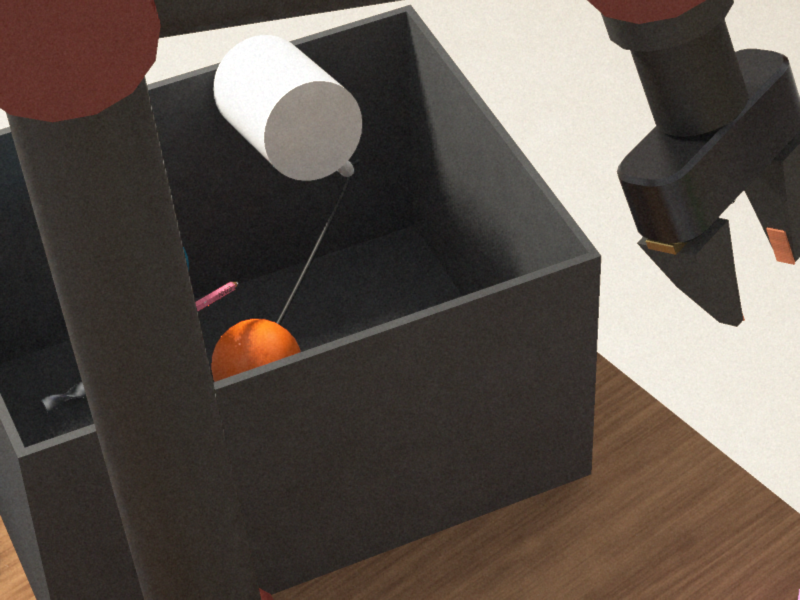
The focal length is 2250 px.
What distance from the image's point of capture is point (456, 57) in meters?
2.98

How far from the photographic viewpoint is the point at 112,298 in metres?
1.09

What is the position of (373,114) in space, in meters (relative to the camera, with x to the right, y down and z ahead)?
(-0.020, -0.142, 1.716)

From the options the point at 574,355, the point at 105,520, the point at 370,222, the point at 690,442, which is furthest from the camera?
the point at 370,222

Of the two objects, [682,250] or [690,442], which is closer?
[682,250]

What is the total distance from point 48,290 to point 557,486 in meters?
0.41

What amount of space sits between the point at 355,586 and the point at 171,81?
0.38m

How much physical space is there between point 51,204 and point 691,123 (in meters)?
0.33

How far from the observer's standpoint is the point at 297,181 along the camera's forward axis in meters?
1.73

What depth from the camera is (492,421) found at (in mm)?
1537

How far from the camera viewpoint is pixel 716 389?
254.3 centimetres

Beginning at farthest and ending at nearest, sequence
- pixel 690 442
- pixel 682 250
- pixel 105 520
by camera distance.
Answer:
pixel 690 442 → pixel 105 520 → pixel 682 250

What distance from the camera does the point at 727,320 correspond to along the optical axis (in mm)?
1221

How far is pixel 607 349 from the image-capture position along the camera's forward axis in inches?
102.07

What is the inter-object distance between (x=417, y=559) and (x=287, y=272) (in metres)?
0.31

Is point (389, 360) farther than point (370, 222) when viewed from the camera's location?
No

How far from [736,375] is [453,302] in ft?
3.83

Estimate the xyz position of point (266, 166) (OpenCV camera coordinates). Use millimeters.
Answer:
(-101, -101, 1703)

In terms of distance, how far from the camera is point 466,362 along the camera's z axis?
1484mm

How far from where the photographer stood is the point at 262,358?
158.7 centimetres

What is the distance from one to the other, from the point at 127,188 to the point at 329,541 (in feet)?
1.82

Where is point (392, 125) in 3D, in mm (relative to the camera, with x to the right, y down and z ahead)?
(-6, -135, 1732)
